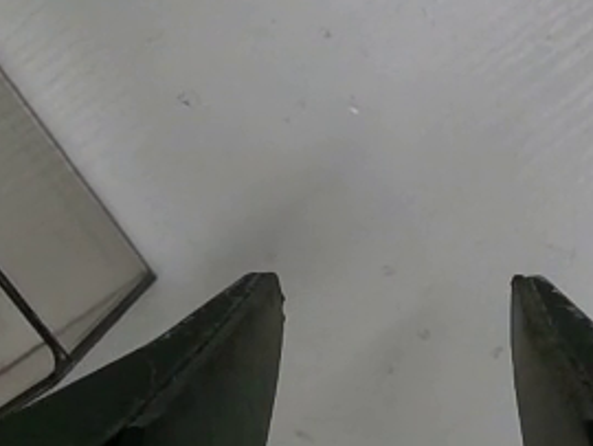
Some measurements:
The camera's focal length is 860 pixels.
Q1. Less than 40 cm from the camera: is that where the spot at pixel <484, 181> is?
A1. Yes

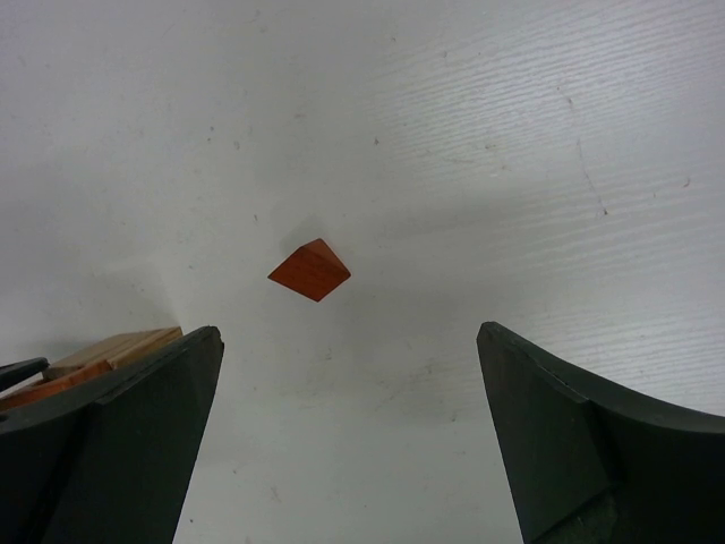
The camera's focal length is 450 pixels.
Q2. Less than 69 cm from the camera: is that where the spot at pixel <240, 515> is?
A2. Yes

